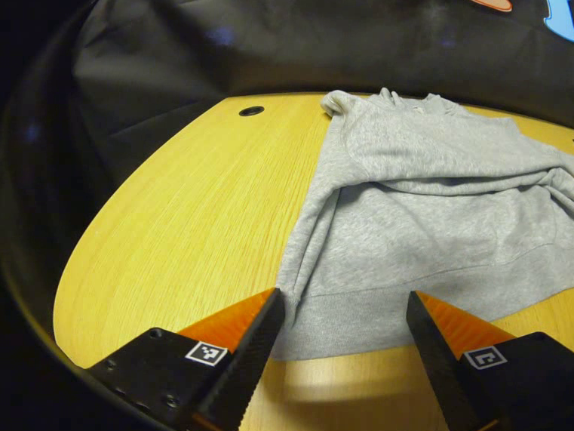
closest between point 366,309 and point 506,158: point 366,309
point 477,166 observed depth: 188 millimeters
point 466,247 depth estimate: 155 millimeters
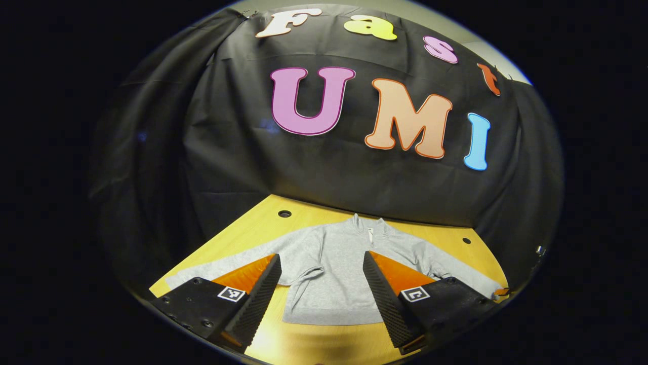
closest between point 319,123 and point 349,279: point 349,279
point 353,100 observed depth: 470 millimeters
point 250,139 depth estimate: 593 millimeters
